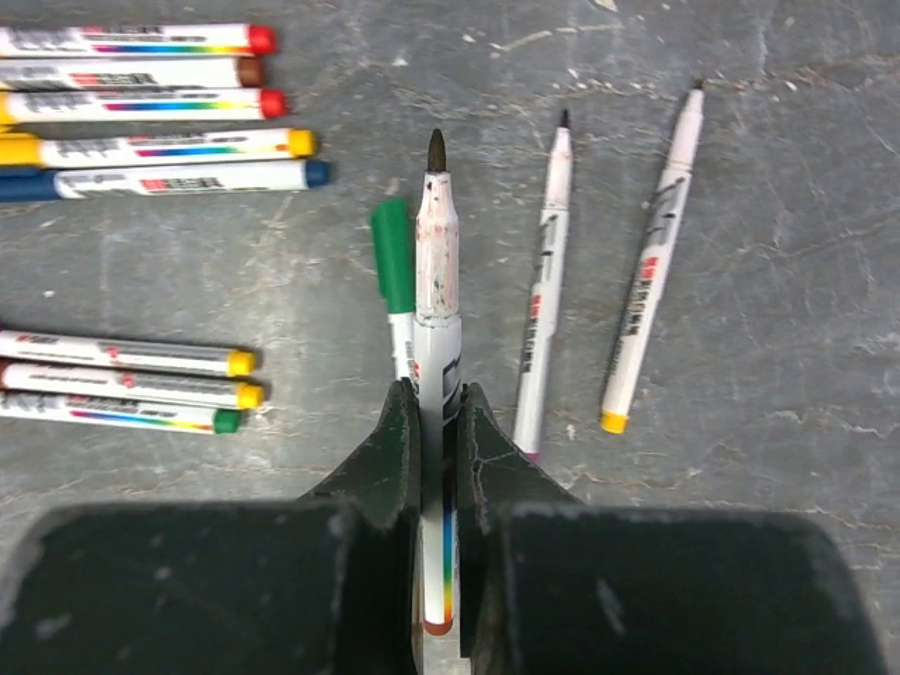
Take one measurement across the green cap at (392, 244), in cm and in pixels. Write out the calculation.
Real size ≈ 4.0 cm
Opposite edges: (387, 202), (401, 312)
Apparent size = sqrt((401 - 387)^2 + (312 - 202)^2) = 111 px
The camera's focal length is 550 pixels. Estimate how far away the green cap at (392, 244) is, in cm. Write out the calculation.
Distance = focal length * real size / apparent size = 550 * 4.0 / 111 = 19.8 cm
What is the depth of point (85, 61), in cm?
19.5
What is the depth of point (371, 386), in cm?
22.0
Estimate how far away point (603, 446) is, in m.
0.222
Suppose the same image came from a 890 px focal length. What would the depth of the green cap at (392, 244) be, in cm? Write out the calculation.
Distance = focal length * real size / apparent size = 890 * 4.0 / 111 = 32.1 cm
